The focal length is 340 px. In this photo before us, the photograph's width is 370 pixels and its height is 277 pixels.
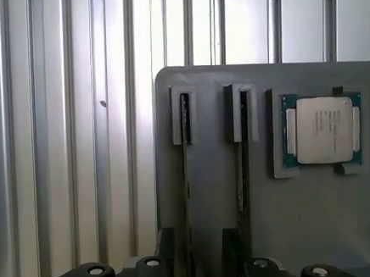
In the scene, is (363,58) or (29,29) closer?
(29,29)

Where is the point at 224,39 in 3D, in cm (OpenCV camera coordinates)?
(2.7, -6.8, 22.9)

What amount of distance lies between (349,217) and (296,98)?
3.66 inches

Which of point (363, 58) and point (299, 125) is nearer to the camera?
point (299, 125)

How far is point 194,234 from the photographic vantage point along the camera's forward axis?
8.79 inches

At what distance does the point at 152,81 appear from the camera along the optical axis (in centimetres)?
22.5

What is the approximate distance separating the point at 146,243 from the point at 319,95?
0.156 meters

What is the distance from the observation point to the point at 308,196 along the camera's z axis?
0.231 meters

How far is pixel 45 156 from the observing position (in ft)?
0.729

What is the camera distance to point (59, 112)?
22.1cm

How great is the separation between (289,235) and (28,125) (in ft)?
0.627

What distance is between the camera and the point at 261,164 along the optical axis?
22.6 centimetres

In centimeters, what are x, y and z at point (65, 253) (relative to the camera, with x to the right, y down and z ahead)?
(-8.2, 7.9, 22.5)

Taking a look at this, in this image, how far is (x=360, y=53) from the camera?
0.779 ft

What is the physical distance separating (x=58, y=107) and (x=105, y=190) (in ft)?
0.214

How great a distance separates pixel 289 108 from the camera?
0.215m
